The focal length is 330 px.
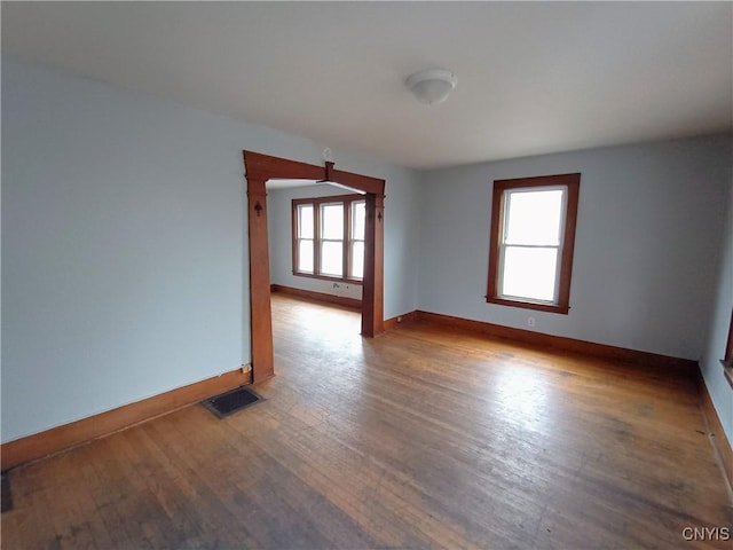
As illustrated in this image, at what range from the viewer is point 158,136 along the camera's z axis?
2438 millimetres

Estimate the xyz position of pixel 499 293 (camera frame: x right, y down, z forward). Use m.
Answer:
(1.86, 0.26, 4.66)

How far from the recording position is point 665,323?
3531 mm

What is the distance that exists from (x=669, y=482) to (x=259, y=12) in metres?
3.29

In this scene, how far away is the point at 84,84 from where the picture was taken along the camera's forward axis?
6.90 ft

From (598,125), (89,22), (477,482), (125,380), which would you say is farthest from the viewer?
(598,125)

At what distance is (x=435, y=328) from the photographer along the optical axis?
197 inches

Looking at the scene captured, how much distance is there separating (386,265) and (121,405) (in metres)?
3.29

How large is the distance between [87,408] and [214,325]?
967mm

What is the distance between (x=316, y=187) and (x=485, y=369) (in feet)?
16.3

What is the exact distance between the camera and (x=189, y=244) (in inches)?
105

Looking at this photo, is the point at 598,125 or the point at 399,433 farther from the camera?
the point at 598,125

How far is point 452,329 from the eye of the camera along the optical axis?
4.98 metres

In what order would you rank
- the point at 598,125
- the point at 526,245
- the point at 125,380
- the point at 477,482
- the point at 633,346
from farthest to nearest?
1. the point at 526,245
2. the point at 633,346
3. the point at 598,125
4. the point at 125,380
5. the point at 477,482

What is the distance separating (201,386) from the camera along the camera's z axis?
2830 mm

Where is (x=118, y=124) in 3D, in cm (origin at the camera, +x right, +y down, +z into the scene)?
(-167, -101, 226)

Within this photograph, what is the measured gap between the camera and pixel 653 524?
1.68 metres

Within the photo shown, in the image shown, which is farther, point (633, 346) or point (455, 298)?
point (455, 298)

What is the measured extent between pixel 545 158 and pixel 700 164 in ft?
4.57

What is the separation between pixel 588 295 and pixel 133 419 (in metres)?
4.66

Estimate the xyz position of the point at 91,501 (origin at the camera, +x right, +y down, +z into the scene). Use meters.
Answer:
(-1.47, 1.21, 1.79)

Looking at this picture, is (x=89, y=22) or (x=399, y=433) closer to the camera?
(x=89, y=22)

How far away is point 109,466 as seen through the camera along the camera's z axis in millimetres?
2041
